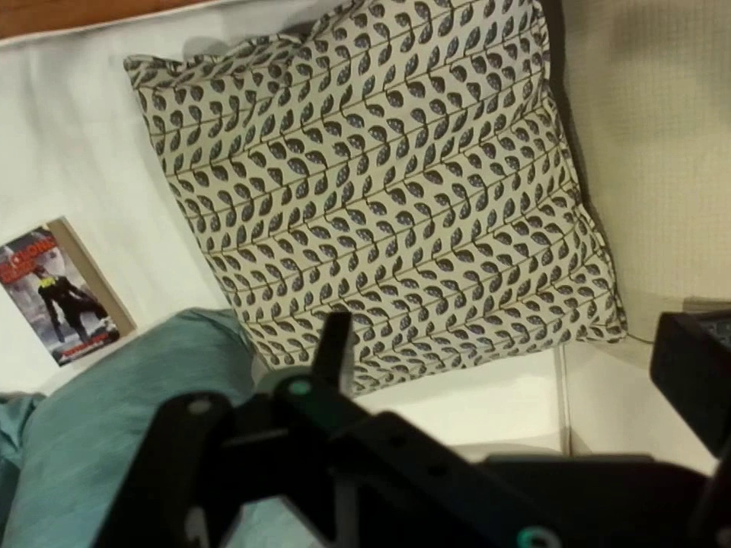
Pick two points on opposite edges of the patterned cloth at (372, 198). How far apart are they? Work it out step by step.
Real size ≈ 40.3 cm
Edges: (198, 241), (569, 150)
Size in the image = sqrt((569 - 198)^2 + (241 - 150)^2) = 382 px
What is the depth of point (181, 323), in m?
0.736
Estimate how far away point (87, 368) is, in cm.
76.1
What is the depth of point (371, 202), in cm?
54.7
